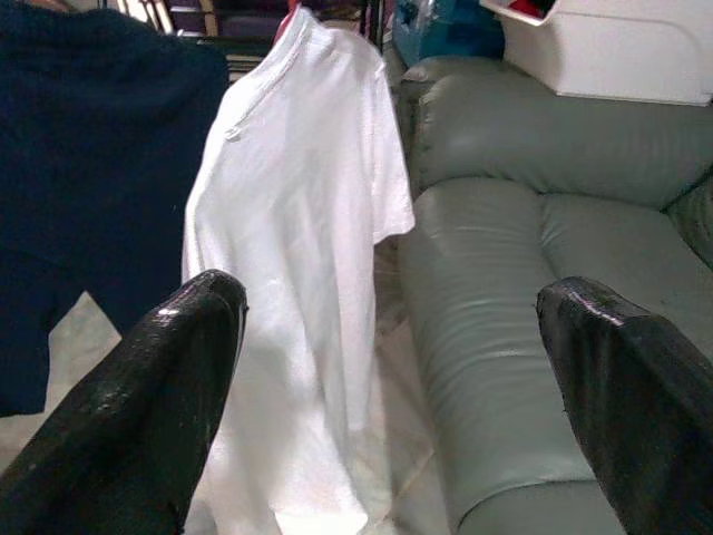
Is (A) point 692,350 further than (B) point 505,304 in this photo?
No

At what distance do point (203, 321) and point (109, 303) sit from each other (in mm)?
570

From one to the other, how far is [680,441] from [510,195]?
833 mm

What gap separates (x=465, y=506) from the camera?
513mm

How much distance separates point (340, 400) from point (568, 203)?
58.1cm

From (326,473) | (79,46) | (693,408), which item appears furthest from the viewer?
(326,473)

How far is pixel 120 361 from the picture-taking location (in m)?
0.06

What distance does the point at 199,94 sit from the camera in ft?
1.75

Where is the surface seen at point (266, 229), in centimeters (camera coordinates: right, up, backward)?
(-8.3, 3.1, -42.0)

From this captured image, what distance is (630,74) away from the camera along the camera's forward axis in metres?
0.88

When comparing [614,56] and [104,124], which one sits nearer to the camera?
[104,124]

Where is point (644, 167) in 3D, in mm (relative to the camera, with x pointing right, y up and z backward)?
(568, 187, -886)

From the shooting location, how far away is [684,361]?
2.61 inches

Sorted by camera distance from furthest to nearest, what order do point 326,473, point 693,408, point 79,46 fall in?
1. point 326,473
2. point 79,46
3. point 693,408

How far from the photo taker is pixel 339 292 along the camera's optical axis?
0.62 metres

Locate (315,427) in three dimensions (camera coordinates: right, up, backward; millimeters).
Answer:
(-52, -211, -581)

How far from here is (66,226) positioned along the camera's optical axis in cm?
47.7

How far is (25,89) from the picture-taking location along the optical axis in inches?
15.57

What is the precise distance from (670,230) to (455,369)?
570 mm

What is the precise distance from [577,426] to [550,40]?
0.95 metres

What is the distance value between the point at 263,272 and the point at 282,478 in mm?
303

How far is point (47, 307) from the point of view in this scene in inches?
20.70
